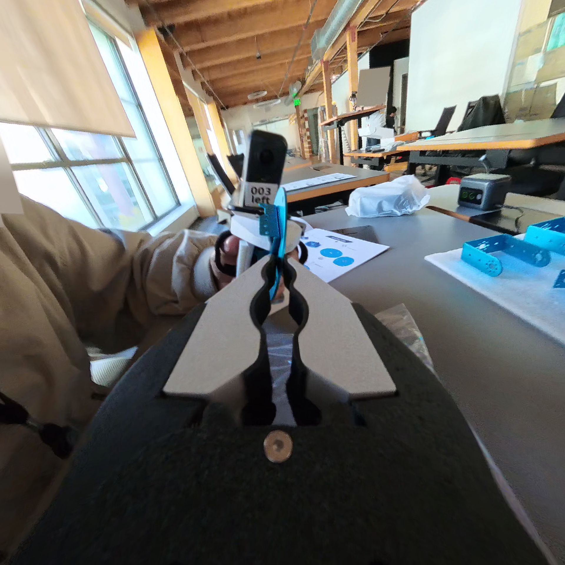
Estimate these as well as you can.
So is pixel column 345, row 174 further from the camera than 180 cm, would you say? no
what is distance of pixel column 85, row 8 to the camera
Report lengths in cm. roughly 261.6 cm
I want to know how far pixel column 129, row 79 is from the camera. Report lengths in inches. roughly 142.5 in
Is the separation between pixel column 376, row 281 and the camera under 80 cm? yes
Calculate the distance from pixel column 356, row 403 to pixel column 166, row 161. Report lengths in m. roughly 5.207 m
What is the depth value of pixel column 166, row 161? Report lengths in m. roughly 4.278 m
